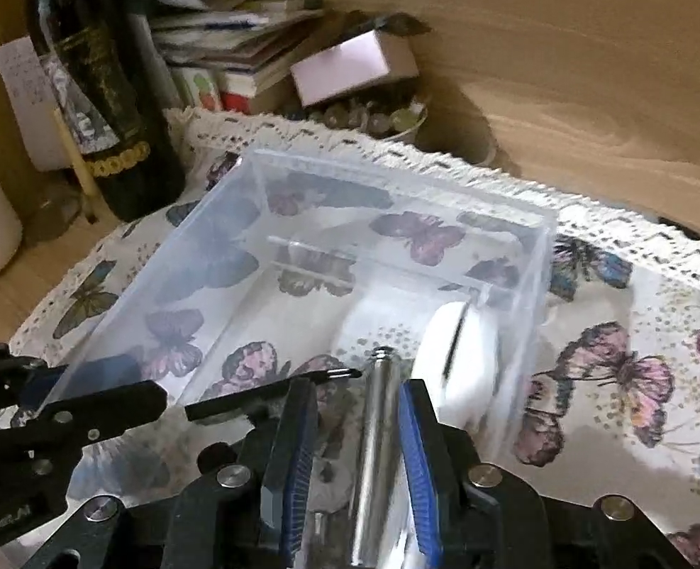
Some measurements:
point-to-point distance the chrome tube @ (x=376, y=456)–the spot at pixel (x=373, y=453) (cm) = 0.2
the chrome tube @ (x=376, y=456) or the spot at pixel (x=245, y=39) farther away = spot at pixel (x=245, y=39)
range to the spot at pixel (x=469, y=67) (cm) = 30.0
lens-to-spot at pixel (x=452, y=304) distance (cm) = 19.1
viewer distance to the spot at pixel (x=132, y=84) (cm) = 26.0
